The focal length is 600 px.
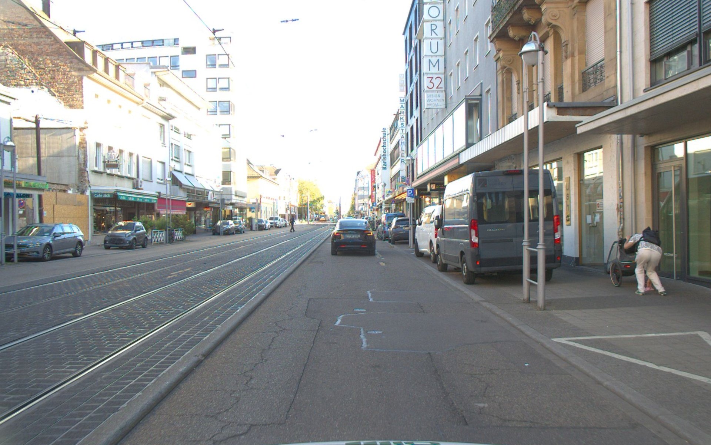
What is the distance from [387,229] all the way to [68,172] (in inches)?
813

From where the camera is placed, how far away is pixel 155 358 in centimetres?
613

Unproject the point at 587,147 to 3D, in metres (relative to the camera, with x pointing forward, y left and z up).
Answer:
(16.23, -6.13, 1.83)

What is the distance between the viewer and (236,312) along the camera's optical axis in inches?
357

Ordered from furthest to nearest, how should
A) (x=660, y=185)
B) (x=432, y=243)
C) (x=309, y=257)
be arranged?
(x=309, y=257) > (x=432, y=243) > (x=660, y=185)

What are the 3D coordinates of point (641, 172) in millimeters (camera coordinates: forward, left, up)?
(13612, -6379, 1011)

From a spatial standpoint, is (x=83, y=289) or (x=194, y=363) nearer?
(x=194, y=363)

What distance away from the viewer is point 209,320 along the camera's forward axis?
841cm

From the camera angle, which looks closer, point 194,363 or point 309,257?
point 194,363

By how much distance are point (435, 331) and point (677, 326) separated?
10.6 ft

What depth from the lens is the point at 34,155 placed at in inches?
1475

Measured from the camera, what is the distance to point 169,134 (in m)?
55.2

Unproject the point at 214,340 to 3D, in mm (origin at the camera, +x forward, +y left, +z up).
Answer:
(7036, 1726, -1368)

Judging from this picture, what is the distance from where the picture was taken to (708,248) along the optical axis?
13710 millimetres

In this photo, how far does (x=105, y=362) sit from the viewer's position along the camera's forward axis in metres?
6.06

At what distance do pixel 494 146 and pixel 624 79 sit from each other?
6.32 meters

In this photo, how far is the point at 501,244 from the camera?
13014 millimetres

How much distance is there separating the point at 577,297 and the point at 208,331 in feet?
21.8

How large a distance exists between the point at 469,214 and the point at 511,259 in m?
1.32

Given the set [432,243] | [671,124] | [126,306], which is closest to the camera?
[126,306]

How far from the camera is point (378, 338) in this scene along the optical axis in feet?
25.2

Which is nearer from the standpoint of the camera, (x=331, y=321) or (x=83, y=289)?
(x=331, y=321)

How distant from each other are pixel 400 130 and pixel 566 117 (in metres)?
52.3
